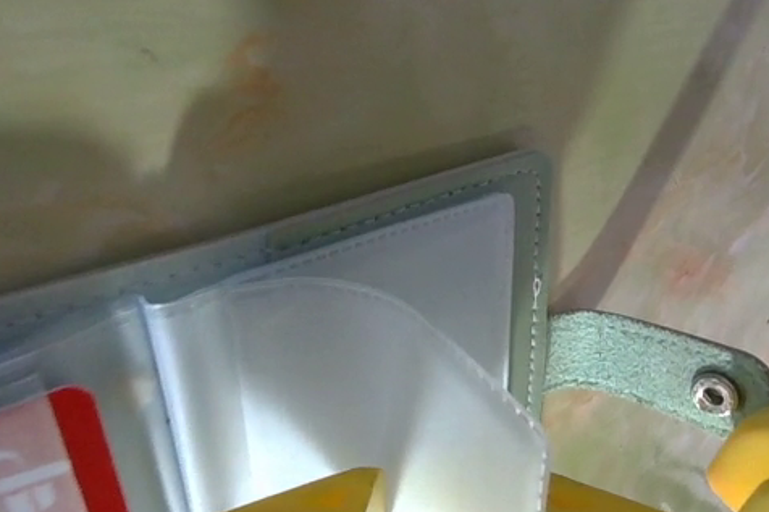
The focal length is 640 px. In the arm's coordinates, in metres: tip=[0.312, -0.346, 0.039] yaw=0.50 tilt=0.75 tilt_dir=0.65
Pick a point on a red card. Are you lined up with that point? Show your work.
Red card: pixel (18, 504)
Going straight down, the gripper lands at: (408, 431)
Offset right in the image ≈ -0.051 m
Offset up in the image ≈ 0.012 m (measured in the arm's xy plane; from this camera angle, the point appears below the landing spot)
Image right, in the arm's axes = (cos(yaw), sin(yaw)) = (cos(0.50), sin(0.50)) = (0.878, 0.479)
Image up, in the arm's axes = (-sin(yaw), cos(yaw)) = (-0.479, 0.878)
Move = offset right * image right + offset up * image up = -0.051 * (0.878, 0.479) + 0.012 * (-0.479, 0.878) = (-0.051, -0.014) m
Goal = tip + move = (0.312, -0.346) + (-0.051, -0.014) = (0.261, -0.360) m
Distance to move = sqrt((-0.051)^2 + (-0.014)^2) = 0.053 m
Lined up (within 0.02 m)? 0.053 >= 0.02, so no
